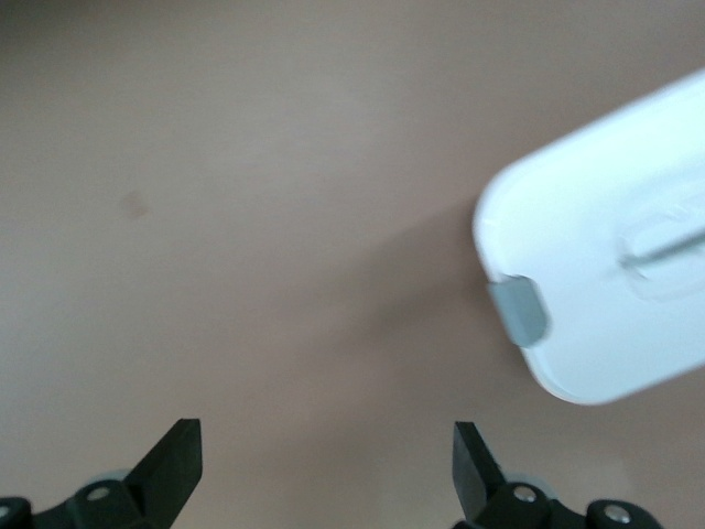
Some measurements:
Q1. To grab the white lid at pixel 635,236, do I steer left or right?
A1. right

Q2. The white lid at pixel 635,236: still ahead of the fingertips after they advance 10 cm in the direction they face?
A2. yes

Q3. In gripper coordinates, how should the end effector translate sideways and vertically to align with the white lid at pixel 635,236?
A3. 24.0 cm to the right, 7.3 cm up

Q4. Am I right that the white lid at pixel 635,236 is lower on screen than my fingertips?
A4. no

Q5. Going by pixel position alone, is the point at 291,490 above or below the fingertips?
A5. below

